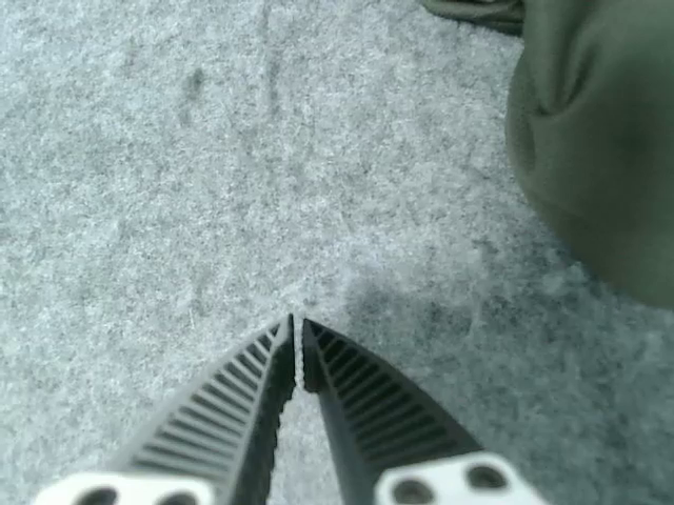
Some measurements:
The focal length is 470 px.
Depth of the spot at pixel (x=562, y=419) minus depth of the spot at pixel (x=376, y=402)? I need it in centimeters. Tell me briefly.
By about 5.4 centimeters.

Depth of the spot at pixel (x=114, y=176) minus depth of the spot at pixel (x=320, y=438)? I need it in centimeters. Tell me briefly.
By about 4.4 centimeters.

So how far away from us is the spot at pixel (x=139, y=290) in this picture? I need it in centimeters. Tell me briefly.
19.4 centimeters from the camera.

is the camera less than 40 centimeters away from the spot at pixel (x=181, y=350)
(yes/no)
Yes.

Range to the spot at pixel (x=410, y=183)? I need it in centimeters. Tell me briefly.
About 17.9 centimeters.

